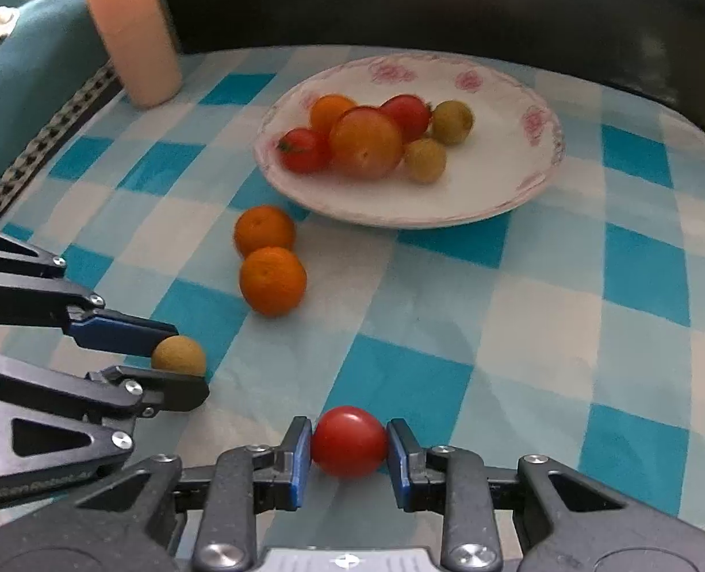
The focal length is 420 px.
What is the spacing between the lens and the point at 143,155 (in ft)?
1.028

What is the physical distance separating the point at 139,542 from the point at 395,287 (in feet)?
0.572

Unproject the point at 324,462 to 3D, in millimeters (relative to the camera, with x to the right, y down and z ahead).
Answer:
(-9, 58, 132)

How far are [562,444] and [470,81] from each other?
24.7cm

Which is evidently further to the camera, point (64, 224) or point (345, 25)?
point (345, 25)

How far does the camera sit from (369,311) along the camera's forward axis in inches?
8.11

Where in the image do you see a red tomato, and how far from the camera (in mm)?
(348, 440), 130 mm

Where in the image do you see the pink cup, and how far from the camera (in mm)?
(129, 17), 281 mm

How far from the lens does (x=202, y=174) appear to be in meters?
0.286

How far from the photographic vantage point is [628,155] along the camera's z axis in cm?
25.2

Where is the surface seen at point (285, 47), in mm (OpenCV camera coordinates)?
(-66, -247, 388)

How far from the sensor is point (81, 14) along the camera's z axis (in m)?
0.302

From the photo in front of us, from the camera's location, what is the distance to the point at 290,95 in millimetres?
274

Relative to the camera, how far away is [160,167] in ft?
0.983

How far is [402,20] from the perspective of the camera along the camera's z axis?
1.064 ft

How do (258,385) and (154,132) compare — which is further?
(154,132)

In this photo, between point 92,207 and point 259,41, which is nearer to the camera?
point 92,207

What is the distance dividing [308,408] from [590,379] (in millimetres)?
129

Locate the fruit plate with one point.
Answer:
(517, 189)

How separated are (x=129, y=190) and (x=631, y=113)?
0.401m
